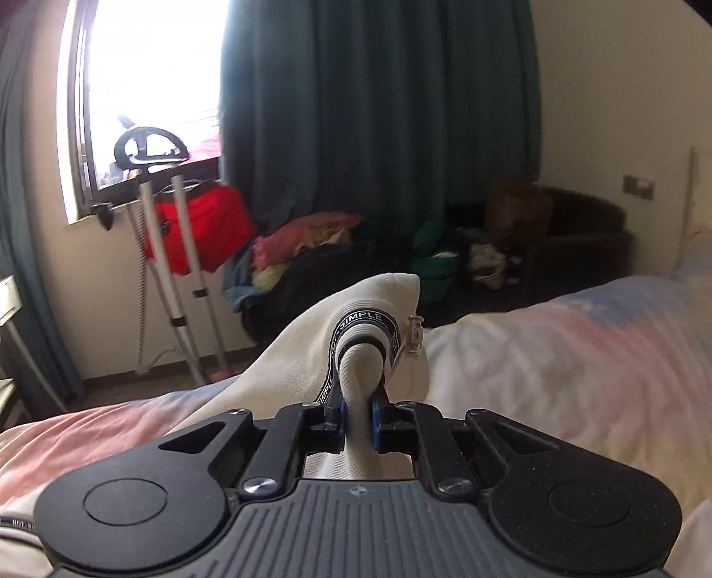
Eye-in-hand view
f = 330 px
What distance is pixel (304,71) from the camera at? -> 97.2cm
How long would a straight line from pixel (458,68) to pixel (299,299) be? -> 124.0cm
If you stretched a string from pixel (304,71) straight to pixel (441,447), how long would it be? -> 129.6cm
Looking at this photo, what's the depth of pixel (458,68)? -> 113.4cm
